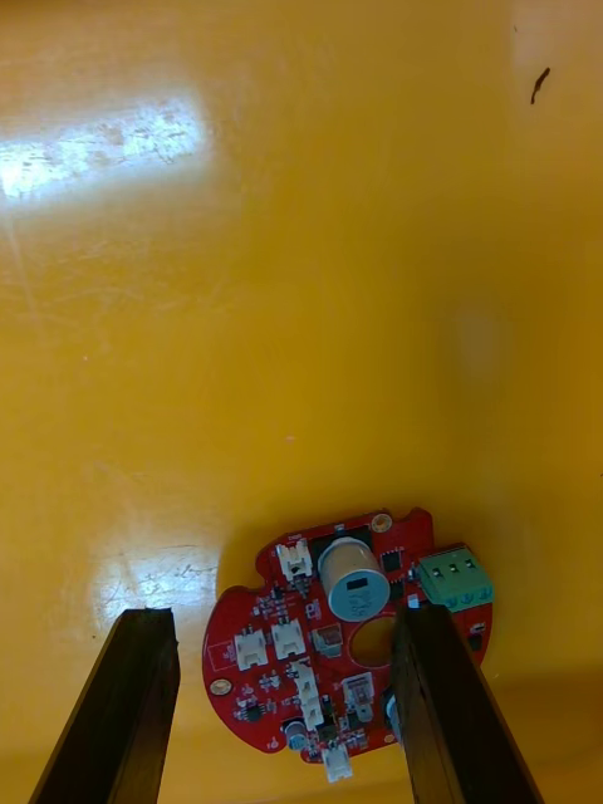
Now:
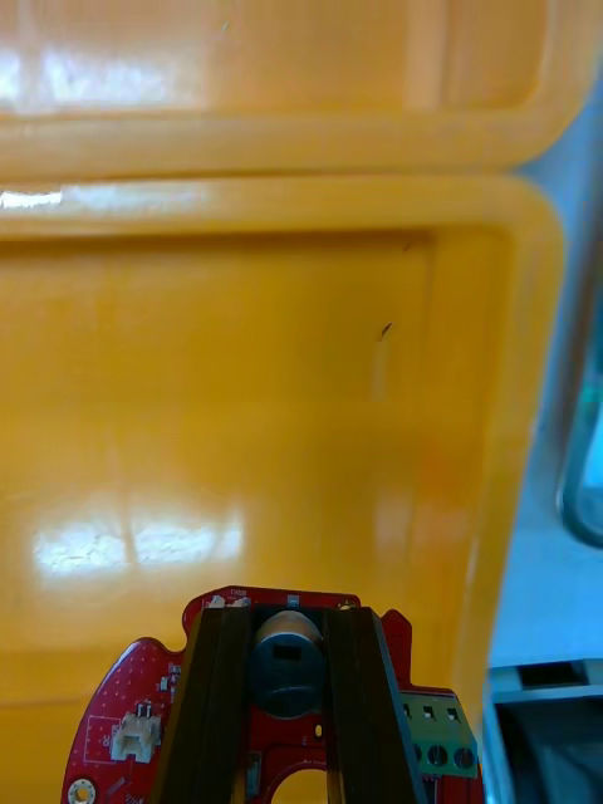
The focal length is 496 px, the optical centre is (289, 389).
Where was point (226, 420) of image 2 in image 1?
[267, 311]
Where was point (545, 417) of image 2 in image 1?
out of view
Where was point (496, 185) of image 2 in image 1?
out of view
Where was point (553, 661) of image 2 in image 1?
out of view
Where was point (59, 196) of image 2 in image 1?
out of view
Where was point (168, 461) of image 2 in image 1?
[175, 405]
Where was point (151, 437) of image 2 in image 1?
[138, 363]
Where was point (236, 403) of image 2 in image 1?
[281, 275]
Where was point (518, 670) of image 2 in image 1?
out of view
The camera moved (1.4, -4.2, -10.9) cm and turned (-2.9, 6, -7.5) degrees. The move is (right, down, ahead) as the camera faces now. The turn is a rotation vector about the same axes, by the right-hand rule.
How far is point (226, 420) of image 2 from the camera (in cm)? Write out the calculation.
In image 1: (267, 311)
Lens distortion: small
Without the rotation = (267, 311) rotated by (2.9, -6, 7.5) degrees = (226, 279)
Parallax in y = 279 - 420 = -141 px
Pixels from centre = 279 - 389 = -110 px
Depth = (focal length * move down - pixels from centre * move ahead) / parallax = (496 * (-4.2) - (-110) * (-10.9)) / (-141) = (-2083.2 - 1199) / (-141) = -3282.2 / (-141) = 23.3 cm
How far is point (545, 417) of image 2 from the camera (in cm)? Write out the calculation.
In image 1: out of view, so can't triangulate
Depth ~ 24.2 cm
